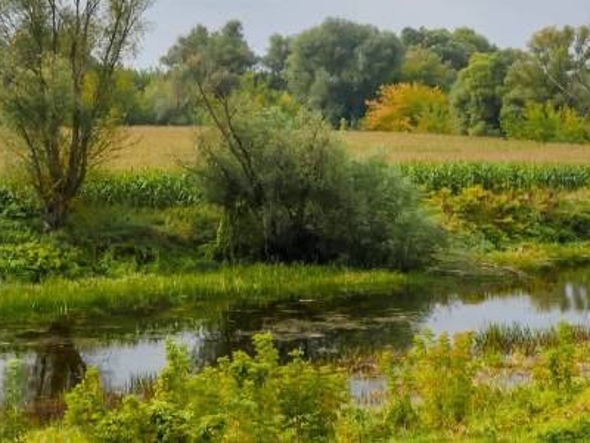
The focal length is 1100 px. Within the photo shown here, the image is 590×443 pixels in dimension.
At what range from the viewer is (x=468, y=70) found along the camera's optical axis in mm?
73986

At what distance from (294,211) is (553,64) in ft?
164

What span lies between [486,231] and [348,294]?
909 cm

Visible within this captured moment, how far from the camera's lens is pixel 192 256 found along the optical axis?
27.2 metres

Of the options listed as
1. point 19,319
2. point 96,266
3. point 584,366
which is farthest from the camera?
point 96,266

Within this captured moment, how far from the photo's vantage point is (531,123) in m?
64.0

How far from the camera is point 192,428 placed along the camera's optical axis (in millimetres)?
10122

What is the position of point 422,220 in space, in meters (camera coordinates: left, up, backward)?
(-3.22, 0.02, -27.63)

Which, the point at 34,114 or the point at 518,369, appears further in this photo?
the point at 34,114

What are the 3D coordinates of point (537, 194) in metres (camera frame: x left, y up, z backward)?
(-8.15, 0.92, -36.36)

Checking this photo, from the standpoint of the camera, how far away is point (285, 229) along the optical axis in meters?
27.3

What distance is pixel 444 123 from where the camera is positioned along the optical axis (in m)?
73.9

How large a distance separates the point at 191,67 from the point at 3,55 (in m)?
4.40

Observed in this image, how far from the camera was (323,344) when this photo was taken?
19509 mm

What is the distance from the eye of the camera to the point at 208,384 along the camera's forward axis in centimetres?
1121

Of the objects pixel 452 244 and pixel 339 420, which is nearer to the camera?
pixel 339 420

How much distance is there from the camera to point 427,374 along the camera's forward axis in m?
11.6

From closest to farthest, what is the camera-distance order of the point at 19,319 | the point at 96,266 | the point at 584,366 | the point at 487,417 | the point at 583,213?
the point at 487,417
the point at 584,366
the point at 19,319
the point at 96,266
the point at 583,213

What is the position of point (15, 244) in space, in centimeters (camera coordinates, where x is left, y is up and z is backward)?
(636, -52, -2623)

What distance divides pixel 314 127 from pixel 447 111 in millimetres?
50169

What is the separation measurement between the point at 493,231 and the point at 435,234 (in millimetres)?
5597

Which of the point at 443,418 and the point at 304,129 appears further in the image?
the point at 304,129

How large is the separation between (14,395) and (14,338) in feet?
25.3
